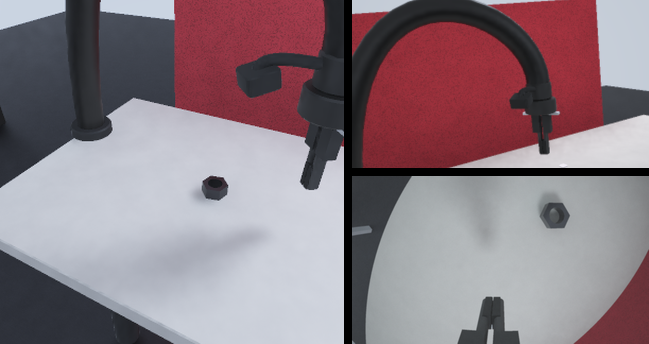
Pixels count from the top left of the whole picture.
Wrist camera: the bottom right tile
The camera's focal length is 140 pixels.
Input: Robot: what's my move to the nut in my own frame, on all axes (mm)? A rough figure will do.
Output: 103 mm right, then 112 mm up, then 63 mm forward
